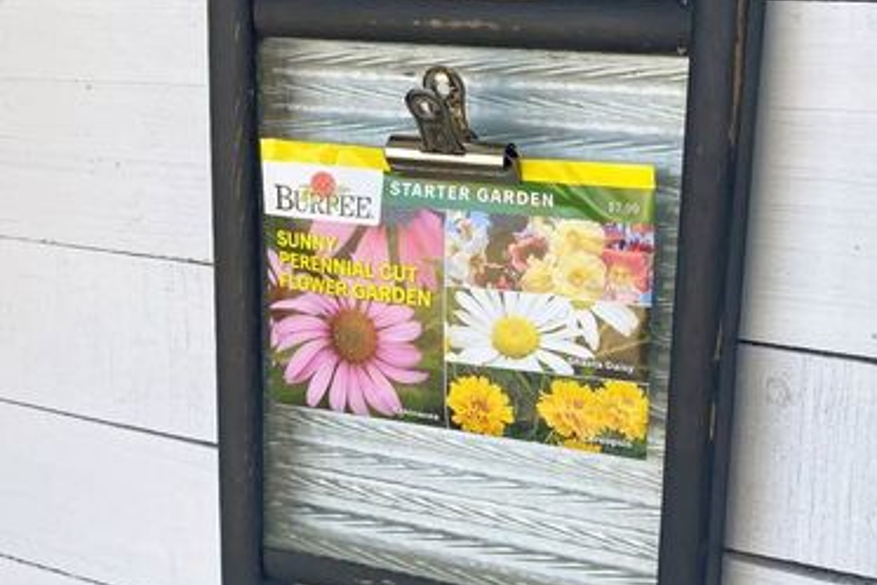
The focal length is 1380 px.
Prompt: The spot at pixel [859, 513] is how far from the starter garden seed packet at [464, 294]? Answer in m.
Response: 0.165m

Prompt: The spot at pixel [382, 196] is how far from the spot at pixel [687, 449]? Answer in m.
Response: 0.147m

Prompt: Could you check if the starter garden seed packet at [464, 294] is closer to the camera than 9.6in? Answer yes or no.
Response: no

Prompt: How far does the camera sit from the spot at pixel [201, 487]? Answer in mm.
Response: 612mm

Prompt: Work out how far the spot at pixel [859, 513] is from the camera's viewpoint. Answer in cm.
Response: 50.3cm

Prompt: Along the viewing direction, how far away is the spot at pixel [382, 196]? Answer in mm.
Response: 518mm

